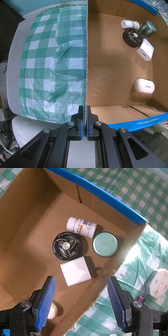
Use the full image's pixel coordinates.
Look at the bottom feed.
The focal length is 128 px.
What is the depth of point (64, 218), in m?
0.284
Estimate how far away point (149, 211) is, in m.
0.599
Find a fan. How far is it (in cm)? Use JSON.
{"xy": [67, 248], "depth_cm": 25.0}
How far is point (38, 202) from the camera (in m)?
0.292
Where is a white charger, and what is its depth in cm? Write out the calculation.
Location: (76, 274)
Endpoints: (63, 276), (87, 267)
Apparent size = sqrt((87 - 63)^2 + (276 - 267)^2) = 26 px
Real size: about 5.0 cm
Distance from the camera = focal length * real size / apparent size = 128 * 5.0 / 26 = 24.6 cm
